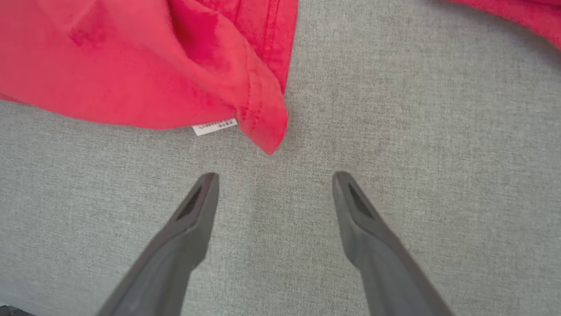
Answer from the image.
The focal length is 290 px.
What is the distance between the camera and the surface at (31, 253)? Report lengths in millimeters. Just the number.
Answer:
187
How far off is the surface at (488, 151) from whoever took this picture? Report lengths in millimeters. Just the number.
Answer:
138
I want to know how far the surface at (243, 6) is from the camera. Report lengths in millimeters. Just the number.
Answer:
170
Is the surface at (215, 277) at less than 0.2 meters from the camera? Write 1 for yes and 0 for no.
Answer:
1
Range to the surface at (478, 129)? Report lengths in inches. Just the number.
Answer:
5.5
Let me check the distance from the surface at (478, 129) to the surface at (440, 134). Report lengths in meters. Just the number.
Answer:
0.018
